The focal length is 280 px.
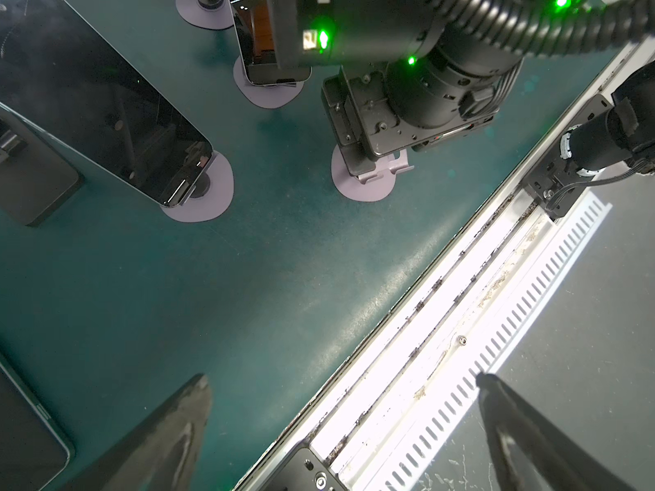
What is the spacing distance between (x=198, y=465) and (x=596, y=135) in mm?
560

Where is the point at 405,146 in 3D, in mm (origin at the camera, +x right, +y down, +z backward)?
(54, -64, -183)

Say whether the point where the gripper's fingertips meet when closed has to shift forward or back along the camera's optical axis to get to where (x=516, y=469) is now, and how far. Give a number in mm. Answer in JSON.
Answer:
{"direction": "back", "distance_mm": 17}

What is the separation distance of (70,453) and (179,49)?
1.363 feet

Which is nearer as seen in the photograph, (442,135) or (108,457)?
(108,457)

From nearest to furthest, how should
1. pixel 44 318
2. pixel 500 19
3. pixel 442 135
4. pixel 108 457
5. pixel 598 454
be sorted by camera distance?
pixel 108 457 → pixel 500 19 → pixel 442 135 → pixel 44 318 → pixel 598 454

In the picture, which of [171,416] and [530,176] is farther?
[530,176]

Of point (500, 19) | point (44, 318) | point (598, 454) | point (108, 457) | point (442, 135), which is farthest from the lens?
point (598, 454)

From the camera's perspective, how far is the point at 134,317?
0.976ft

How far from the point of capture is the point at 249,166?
1.080ft

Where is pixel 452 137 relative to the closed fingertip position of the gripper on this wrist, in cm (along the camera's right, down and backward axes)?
(8.7, -12.2, -9.9)

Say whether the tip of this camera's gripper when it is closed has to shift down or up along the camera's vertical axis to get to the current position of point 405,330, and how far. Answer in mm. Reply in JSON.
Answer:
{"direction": "down", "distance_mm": 45}

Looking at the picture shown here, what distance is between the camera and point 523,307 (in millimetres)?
331

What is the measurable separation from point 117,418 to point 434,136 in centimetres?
37.3

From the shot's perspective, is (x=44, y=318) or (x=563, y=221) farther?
(x=563, y=221)

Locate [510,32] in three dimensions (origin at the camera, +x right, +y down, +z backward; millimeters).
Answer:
(63, -69, -89)

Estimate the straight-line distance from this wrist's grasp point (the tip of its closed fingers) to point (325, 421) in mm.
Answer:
240

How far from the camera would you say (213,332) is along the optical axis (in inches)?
11.89

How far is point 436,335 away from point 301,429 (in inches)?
6.98

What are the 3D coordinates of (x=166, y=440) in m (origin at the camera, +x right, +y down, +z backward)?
(-0.042, 0.048, -0.076)

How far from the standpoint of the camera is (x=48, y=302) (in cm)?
29.3

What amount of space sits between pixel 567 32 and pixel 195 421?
0.17 m

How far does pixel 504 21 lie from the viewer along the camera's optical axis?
0.09 metres

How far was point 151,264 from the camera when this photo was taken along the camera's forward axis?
1.003 feet

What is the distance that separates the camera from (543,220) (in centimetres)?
34.9

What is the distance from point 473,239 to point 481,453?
0.747 feet

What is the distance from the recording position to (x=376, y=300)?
321 millimetres
